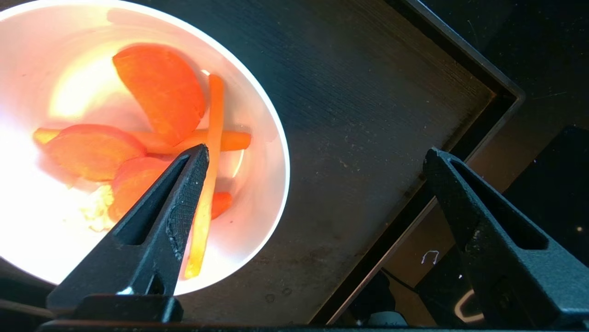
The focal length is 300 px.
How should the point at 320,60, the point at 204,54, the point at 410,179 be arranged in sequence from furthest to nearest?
the point at 410,179 > the point at 320,60 > the point at 204,54

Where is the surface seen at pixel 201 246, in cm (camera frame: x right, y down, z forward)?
(-4.3, 3.6, 13.4)

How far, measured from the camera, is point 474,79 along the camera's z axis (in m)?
0.160

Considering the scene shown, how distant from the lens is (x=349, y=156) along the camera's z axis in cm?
16.9

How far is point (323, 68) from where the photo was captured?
14.7 centimetres

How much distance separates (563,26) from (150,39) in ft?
0.662

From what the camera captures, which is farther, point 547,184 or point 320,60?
point 547,184

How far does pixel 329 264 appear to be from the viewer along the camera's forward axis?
0.660 ft

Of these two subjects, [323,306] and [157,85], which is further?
[323,306]

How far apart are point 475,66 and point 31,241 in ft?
0.700

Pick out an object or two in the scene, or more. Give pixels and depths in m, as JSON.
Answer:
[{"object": "bare tray", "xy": [368, 115], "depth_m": 0.160}, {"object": "scraps", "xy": [159, 91], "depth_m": 0.117}]

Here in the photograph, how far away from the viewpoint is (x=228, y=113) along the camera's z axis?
132 mm

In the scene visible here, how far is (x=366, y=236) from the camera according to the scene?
196mm

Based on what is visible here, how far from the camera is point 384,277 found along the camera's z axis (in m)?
0.212

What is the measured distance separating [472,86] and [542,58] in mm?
40

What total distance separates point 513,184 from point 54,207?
0.844 ft

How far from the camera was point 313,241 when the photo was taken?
0.628 ft

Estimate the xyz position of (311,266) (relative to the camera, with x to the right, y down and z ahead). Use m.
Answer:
(0.010, 0.067, 0.200)
